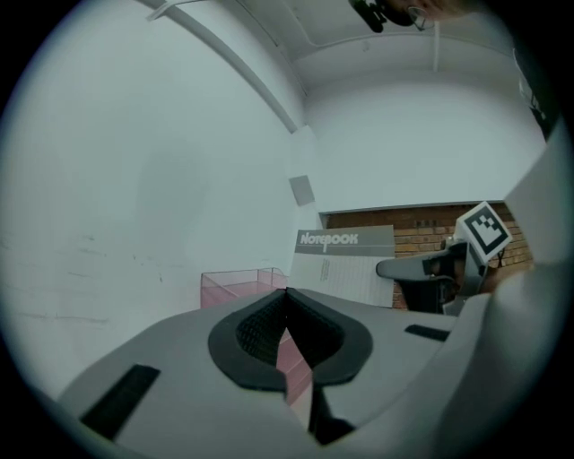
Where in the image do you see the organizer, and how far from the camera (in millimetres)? [238, 285], 433 mm
